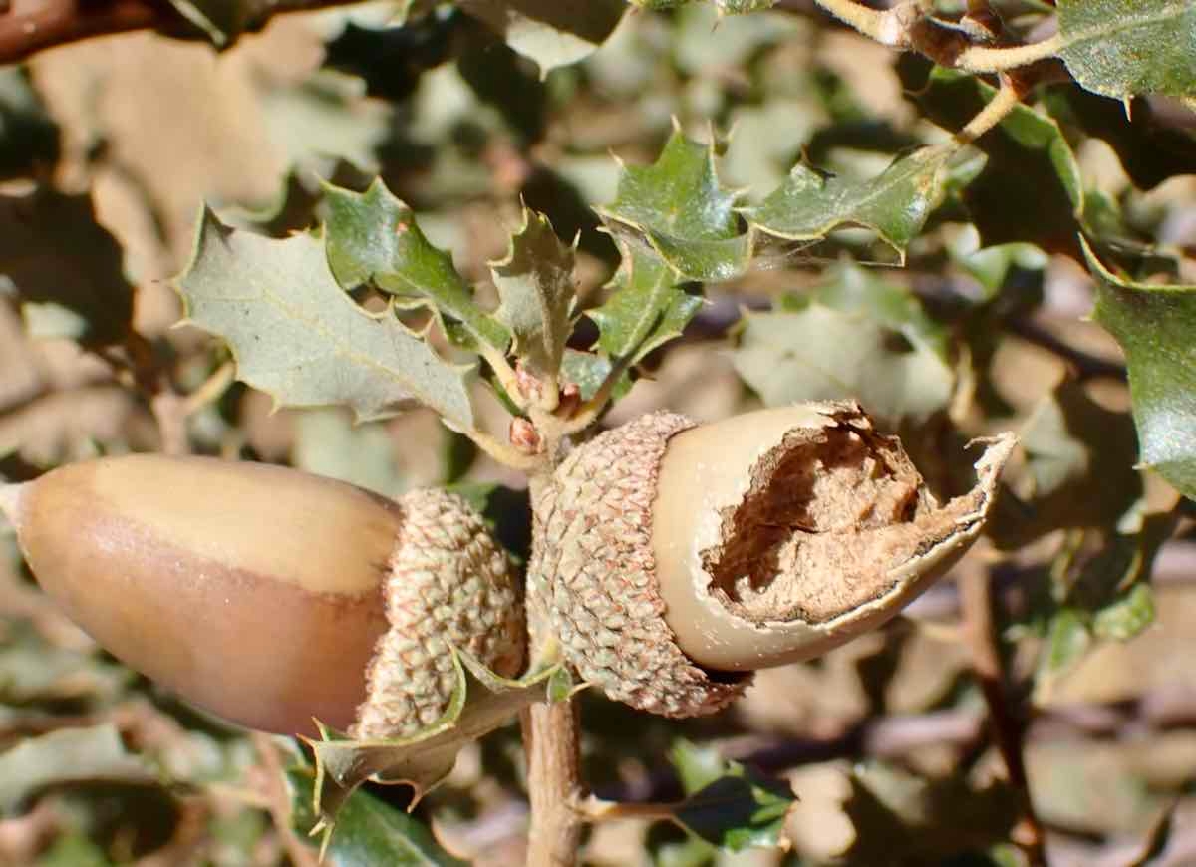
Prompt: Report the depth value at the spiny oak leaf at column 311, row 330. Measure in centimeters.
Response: Approximately 12.2 cm.

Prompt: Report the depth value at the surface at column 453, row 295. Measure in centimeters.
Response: Approximately 12.4 cm.

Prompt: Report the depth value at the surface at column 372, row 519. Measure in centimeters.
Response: Approximately 12.5 cm.

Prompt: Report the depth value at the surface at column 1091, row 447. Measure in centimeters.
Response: Approximately 14.9 cm.

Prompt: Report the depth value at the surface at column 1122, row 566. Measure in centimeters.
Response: Approximately 15.5 cm.

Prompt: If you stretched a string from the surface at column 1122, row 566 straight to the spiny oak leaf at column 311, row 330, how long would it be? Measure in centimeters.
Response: Approximately 6.7 cm.

